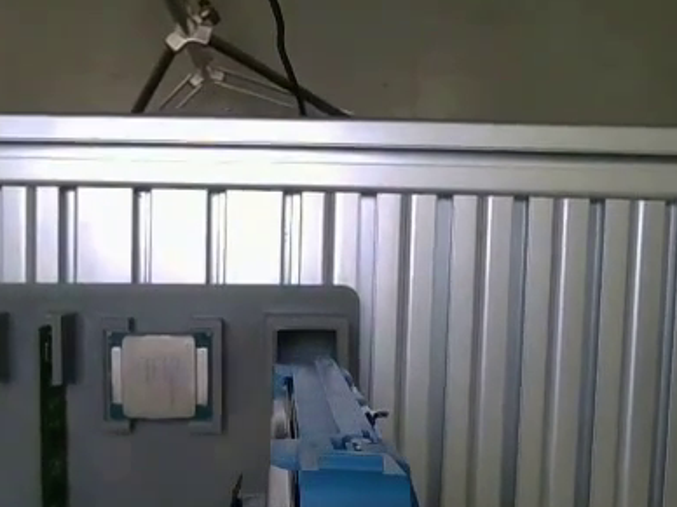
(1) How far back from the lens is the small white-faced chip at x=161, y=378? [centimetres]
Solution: 33.3 centimetres
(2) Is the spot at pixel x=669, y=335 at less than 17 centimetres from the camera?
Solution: no
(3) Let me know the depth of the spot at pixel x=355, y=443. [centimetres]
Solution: 13.4 centimetres
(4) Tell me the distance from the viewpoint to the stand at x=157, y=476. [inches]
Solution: 13.6 inches
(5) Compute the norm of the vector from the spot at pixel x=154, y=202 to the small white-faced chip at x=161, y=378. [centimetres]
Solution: 9.3 centimetres
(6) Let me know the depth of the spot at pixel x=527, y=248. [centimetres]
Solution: 37.3 centimetres
